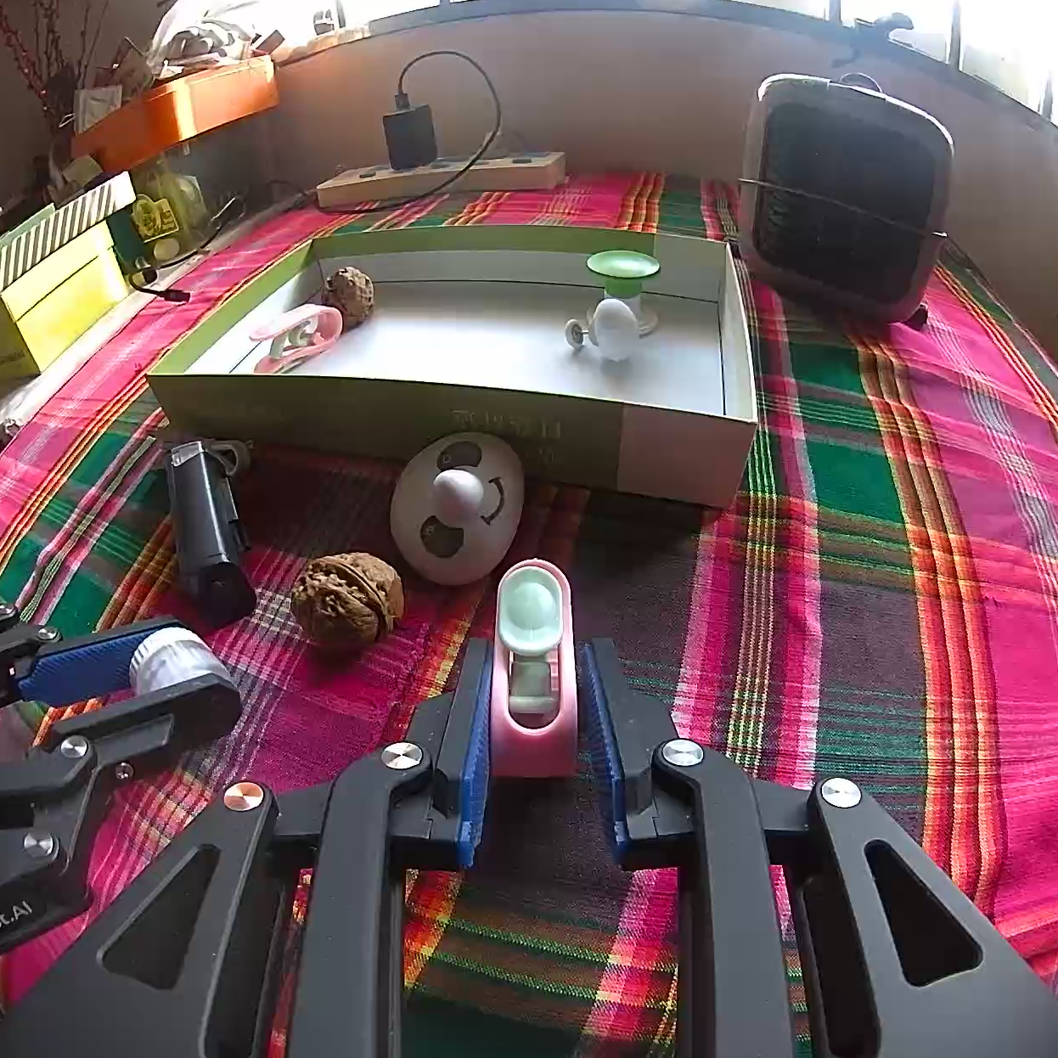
Assuming grippers parked at each side edge of the image and the closer one picks things up, will the right gripper pick up the walnut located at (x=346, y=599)?
no
If this photo were rotated 180 degrees, which side of the pink toy located at (x=535, y=730) would the walnut be on: right or left?
right
Trimming the picture strip by strip from its top, does the pink toy located at (x=535, y=730) survive longer than the white egg-shaped face toy located at (x=459, y=496)?
yes
